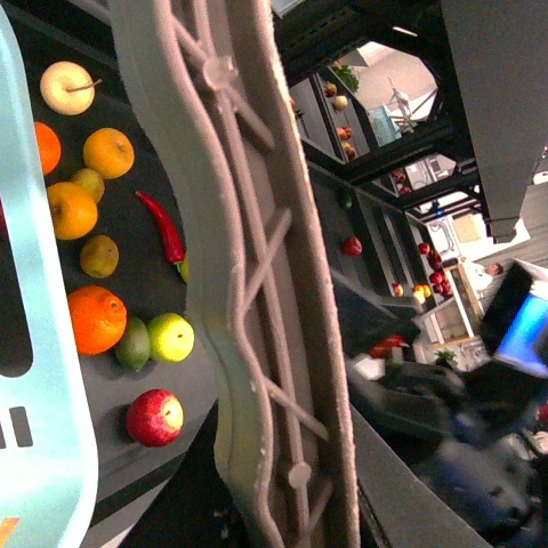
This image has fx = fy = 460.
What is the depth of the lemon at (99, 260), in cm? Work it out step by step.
Physical span ~ 6.1 cm
Opposite edges: (99, 235), (99, 277)
Span in the image = 277 - 235 = 42 px
Distance = focal length * physical span / span in the image = 460 * 6.1 / 42 = 66.8 cm
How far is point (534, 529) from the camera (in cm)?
20.6
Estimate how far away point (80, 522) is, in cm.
22.9
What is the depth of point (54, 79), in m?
0.661
